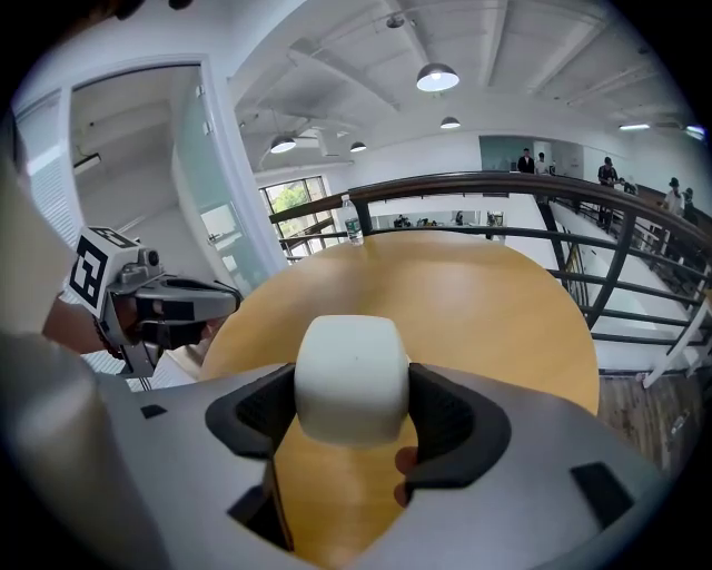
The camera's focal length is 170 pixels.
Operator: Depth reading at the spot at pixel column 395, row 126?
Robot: 435.4 centimetres.
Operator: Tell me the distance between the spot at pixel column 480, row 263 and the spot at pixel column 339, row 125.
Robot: 527.9 centimetres.
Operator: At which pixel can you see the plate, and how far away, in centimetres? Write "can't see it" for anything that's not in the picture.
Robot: can't see it
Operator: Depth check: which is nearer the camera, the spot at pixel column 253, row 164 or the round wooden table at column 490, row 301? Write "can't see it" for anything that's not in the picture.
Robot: The round wooden table at column 490, row 301.
